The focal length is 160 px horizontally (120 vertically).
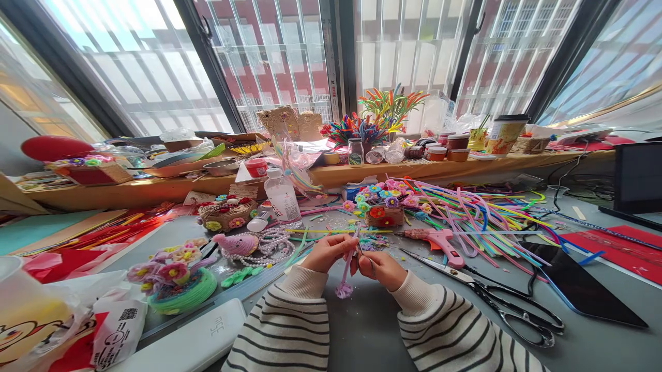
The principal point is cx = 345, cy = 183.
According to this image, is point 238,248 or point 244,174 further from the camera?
point 244,174

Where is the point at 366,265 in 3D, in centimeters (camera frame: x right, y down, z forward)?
(2.8, 14.5, 21.8)

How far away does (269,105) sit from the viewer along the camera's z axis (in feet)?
3.344

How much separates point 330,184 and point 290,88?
92.3 cm

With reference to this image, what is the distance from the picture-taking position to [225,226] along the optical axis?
425 millimetres

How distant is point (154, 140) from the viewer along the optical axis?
0.732m

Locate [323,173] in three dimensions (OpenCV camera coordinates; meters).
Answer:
(-0.074, -0.043, 0.546)

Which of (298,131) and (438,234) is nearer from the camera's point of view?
(438,234)

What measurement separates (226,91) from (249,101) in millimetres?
118

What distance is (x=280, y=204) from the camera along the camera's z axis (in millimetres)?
390

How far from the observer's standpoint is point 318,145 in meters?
0.891

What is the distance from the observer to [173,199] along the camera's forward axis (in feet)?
2.010

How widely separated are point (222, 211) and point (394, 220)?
445mm

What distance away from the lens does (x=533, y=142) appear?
0.602 meters

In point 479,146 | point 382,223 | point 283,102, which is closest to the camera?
point 382,223

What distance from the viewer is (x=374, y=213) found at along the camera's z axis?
0.411 meters

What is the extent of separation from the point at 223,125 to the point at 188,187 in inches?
28.24

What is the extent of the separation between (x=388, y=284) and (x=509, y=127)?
721 millimetres

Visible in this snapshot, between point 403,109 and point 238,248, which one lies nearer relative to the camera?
point 238,248

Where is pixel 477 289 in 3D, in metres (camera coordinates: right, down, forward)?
(0.215, 0.231, 0.267)

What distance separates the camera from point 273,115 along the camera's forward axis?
102.0cm

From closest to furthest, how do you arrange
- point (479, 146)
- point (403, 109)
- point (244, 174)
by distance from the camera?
point (244, 174), point (479, 146), point (403, 109)

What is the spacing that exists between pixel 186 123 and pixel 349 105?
3.362 feet
